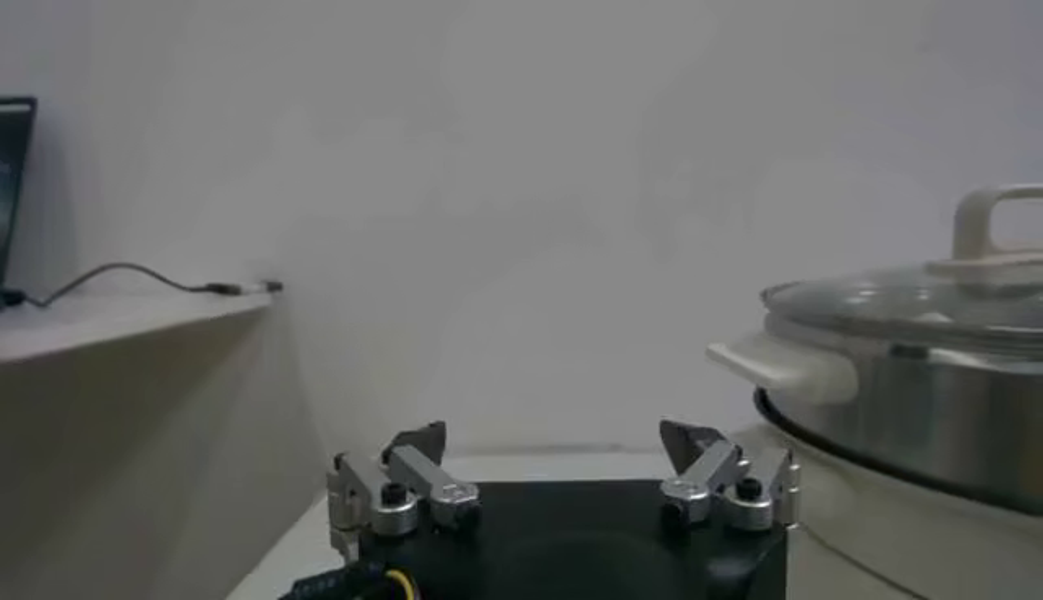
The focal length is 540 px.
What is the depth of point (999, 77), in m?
0.59
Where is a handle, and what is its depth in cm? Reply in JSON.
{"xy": [805, 374], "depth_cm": 25.5}
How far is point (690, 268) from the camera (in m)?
0.63
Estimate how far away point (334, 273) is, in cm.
64.4
